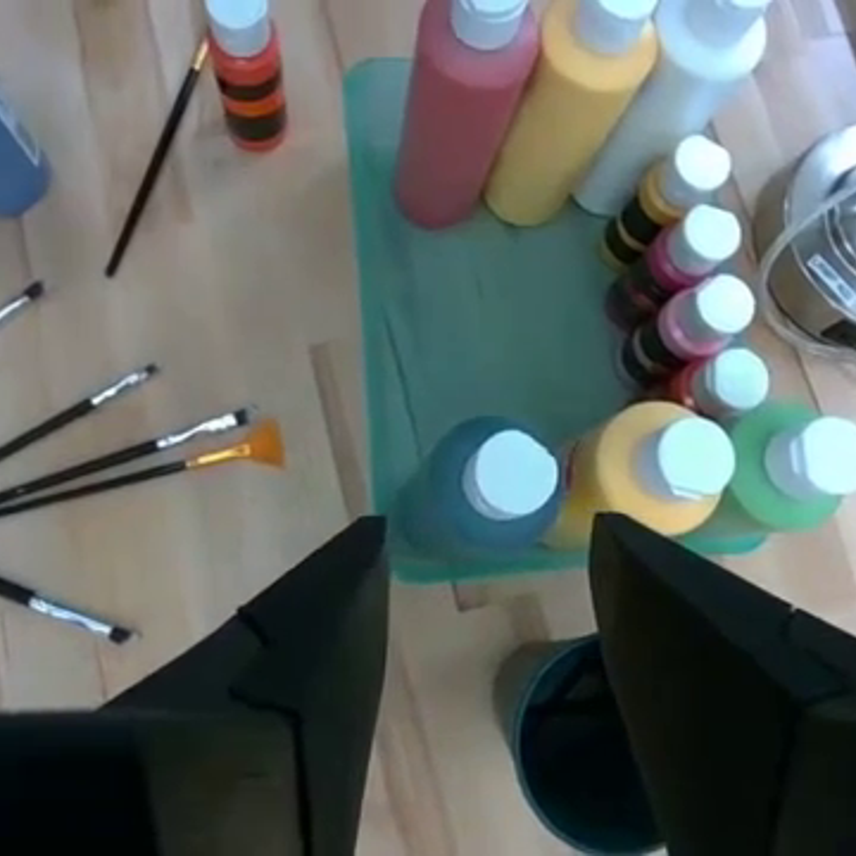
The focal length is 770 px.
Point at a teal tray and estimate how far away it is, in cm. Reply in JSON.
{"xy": [488, 331], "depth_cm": 42.7}
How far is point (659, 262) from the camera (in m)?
0.367
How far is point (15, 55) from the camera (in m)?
0.424
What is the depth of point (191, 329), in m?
0.407
